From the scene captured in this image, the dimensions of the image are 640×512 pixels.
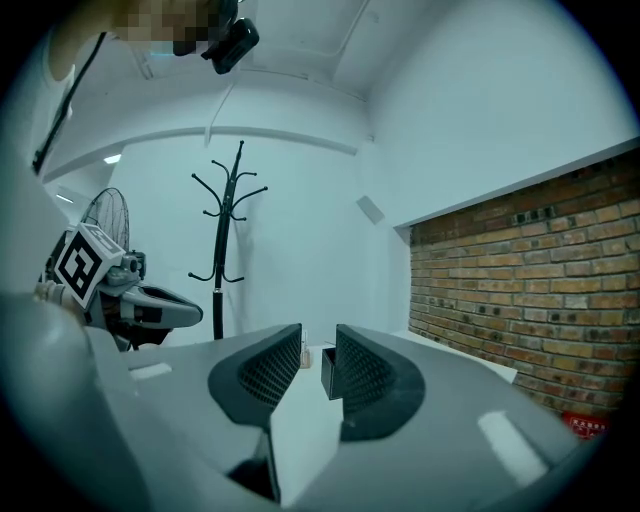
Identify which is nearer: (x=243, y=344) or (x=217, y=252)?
(x=243, y=344)

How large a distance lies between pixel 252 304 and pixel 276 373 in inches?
35.82

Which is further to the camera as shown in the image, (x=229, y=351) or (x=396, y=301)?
(x=396, y=301)

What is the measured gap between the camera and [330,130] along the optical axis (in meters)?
1.08

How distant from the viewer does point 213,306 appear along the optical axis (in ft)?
2.01

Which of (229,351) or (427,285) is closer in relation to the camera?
(229,351)

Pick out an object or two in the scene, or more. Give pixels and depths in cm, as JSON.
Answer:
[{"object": "holder", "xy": [327, 373], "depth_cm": 33.0}]

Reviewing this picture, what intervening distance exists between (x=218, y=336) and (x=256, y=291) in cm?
33.7

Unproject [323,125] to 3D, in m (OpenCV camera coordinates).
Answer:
(0.033, -1.071, 1.071)

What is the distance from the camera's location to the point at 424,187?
72.7 cm

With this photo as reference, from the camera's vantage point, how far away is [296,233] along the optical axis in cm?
97.7

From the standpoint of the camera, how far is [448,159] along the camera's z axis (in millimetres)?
561

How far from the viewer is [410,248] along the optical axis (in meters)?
1.00

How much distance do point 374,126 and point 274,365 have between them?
1.77 metres

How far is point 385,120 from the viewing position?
1.01 m

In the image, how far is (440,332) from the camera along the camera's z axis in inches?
26.84

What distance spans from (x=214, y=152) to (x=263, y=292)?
108.2 centimetres

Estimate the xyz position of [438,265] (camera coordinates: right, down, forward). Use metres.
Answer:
(0.719, 0.087, 0.775)
